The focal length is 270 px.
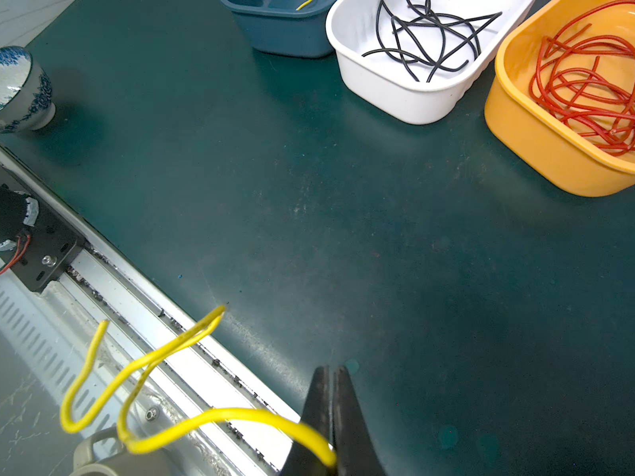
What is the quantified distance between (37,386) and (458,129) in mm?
494

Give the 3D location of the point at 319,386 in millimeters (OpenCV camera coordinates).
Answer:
(1, 42, 82)

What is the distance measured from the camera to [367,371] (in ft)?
0.76

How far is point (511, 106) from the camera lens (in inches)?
8.68

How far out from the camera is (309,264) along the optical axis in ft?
0.88

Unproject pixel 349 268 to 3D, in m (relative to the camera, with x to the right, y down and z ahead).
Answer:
(0.032, 0.027, 0.259)

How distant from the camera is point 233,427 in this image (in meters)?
0.24

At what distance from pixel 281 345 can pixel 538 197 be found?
275 mm

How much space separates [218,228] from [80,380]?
182mm

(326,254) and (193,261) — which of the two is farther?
(193,261)

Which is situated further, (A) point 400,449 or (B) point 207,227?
(B) point 207,227

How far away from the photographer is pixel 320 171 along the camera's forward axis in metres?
0.30

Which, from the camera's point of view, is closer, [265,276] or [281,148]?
[265,276]

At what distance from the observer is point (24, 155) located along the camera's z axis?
396mm

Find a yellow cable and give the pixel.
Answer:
(162, 354)

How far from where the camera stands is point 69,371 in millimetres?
281

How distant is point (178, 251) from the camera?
0.30 metres

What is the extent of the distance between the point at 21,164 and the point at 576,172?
0.66 meters
